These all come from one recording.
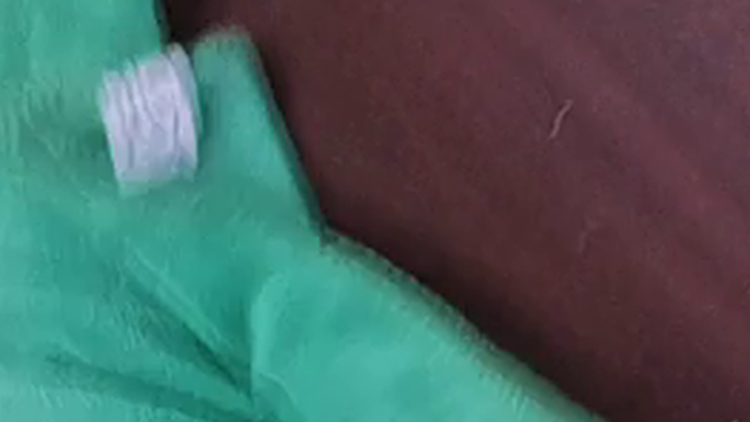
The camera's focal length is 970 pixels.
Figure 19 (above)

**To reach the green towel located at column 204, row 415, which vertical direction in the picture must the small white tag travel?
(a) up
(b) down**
(b) down

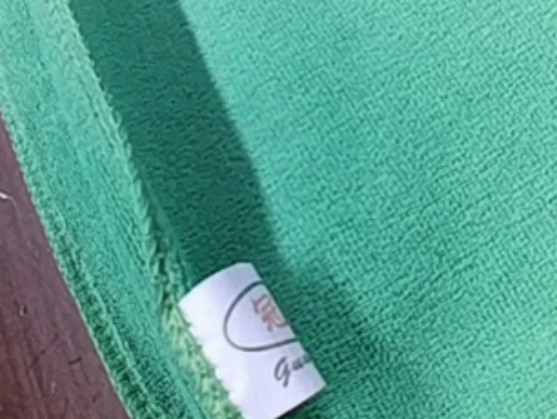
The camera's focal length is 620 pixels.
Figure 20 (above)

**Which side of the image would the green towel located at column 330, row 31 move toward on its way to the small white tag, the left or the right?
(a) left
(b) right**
(a) left

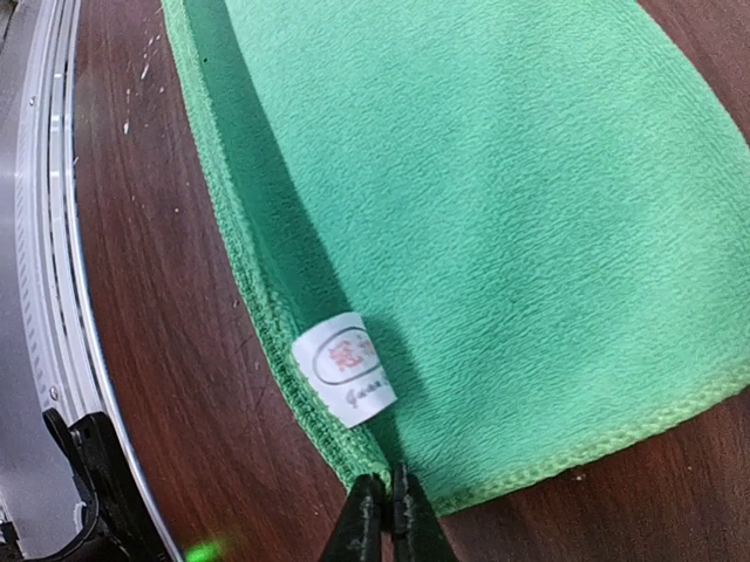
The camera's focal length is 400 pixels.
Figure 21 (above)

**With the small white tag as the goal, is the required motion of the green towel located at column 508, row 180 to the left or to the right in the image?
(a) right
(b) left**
(b) left

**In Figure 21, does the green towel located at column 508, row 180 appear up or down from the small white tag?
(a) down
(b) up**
(b) up

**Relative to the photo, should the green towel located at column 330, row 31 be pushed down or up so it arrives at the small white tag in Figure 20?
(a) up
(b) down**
(b) down

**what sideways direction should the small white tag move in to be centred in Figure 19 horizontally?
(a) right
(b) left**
(a) right

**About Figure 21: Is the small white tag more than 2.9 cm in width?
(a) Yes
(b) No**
(b) No

